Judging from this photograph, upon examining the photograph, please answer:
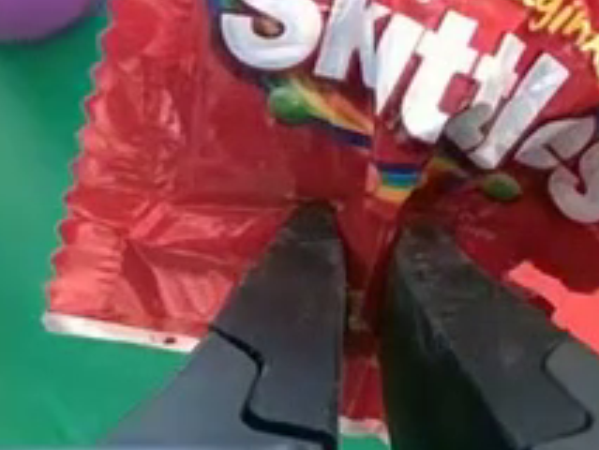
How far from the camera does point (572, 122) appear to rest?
0.10 metres

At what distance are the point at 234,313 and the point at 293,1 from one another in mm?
36

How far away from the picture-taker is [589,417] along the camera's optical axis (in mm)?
64

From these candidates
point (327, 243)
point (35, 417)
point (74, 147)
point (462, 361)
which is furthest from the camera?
point (74, 147)

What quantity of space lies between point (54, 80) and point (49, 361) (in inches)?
5.87

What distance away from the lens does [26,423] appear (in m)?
0.41

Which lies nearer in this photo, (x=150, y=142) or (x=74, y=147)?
(x=150, y=142)

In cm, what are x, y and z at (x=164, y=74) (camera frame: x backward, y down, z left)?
(-10.7, -1.8, 1.6)

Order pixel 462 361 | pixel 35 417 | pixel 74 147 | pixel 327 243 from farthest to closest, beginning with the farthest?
pixel 74 147, pixel 35 417, pixel 327 243, pixel 462 361

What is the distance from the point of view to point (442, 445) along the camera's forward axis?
0.08 metres

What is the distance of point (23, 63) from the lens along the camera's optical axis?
0.49 m

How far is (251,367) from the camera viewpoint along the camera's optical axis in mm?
71

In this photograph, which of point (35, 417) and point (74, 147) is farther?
point (74, 147)

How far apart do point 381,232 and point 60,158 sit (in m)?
0.38

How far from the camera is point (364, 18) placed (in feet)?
0.31

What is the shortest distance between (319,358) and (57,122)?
417 mm

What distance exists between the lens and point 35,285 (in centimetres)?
43.4

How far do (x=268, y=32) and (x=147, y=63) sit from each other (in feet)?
0.06

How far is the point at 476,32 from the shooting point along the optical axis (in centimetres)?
9.4

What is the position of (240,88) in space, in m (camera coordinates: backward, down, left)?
(-0.102, -0.016, 0.007)

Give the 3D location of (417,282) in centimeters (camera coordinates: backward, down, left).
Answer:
(-8.6, 0.5, -1.1)
